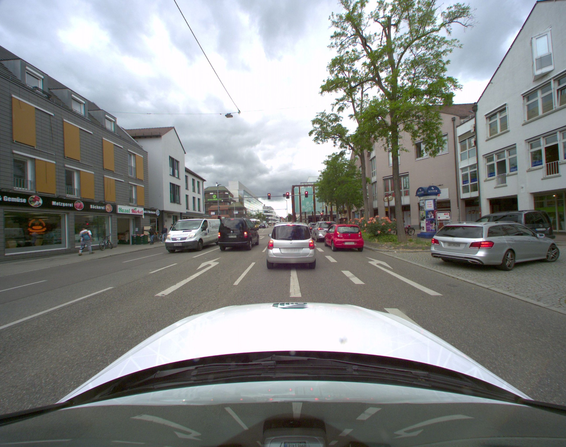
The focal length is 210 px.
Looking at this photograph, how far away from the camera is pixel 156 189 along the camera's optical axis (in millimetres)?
23469

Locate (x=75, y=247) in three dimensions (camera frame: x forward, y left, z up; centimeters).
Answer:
(1368, 1366, -163)

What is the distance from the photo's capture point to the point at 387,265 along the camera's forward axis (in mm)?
7444

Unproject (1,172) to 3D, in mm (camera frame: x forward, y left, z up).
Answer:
(10128, 13667, 2342)

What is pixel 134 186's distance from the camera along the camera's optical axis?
19202 mm

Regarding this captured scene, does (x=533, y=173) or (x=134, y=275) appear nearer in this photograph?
(x=134, y=275)

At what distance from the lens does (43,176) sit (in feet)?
38.9

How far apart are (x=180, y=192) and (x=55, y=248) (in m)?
15.8

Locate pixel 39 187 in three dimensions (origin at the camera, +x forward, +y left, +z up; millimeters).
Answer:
(11669, 13629, 1904)

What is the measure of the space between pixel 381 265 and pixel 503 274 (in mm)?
3151

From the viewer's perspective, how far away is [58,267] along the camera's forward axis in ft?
30.3

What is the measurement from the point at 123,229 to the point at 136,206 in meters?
4.65

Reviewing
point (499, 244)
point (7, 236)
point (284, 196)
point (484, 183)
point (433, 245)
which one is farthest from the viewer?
point (284, 196)

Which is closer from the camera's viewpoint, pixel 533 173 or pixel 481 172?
pixel 533 173

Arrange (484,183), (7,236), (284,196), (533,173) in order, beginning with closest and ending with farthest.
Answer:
(7,236) → (533,173) → (484,183) → (284,196)

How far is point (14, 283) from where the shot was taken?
626cm

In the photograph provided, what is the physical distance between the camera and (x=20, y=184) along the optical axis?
1102 cm

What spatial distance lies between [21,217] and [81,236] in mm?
7772

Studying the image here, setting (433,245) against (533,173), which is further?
(533,173)

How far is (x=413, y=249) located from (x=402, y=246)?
1.72ft

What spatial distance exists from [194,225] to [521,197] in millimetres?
24023

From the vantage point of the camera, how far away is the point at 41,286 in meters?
5.81

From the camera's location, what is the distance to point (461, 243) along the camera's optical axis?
6.62 meters
